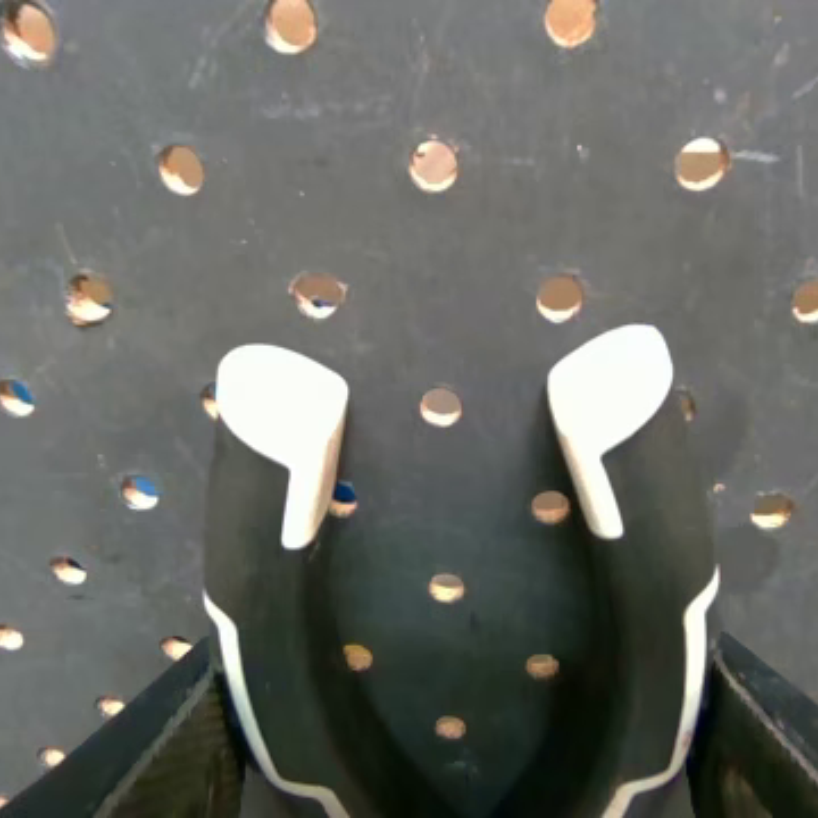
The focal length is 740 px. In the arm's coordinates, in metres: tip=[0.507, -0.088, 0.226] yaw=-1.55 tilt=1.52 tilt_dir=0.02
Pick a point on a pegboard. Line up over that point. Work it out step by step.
Pegboard: at (78, 194)
Going straight down, the gripper lands at: (447, 774)
Offset right in the picture ~ -0.043 m
Offset up in the picture ~ 0.014 m
Picture right, in the arm's axes = (cos(yaw), sin(yaw)) = (cos(-1.55), sin(-1.55)) = (0.021, -1.000)
Picture up, in the arm's axes = (-sin(yaw), cos(yaw)) = (1.000, 0.021)
Move = offset right * picture right + offset up * picture up = -0.043 * (0.021, -1.000) + 0.014 * (1.000, 0.021) = (0.013, 0.043) m
New position = tip + move = (0.507, -0.088) + (0.013, 0.043) = (0.520, -0.045) m
Distance to move = sqrt(0.013**2 + 0.043**2) = 0.045 m
Lined up before the move (within 0.02 m)? 0.045 >= 0.02, so no
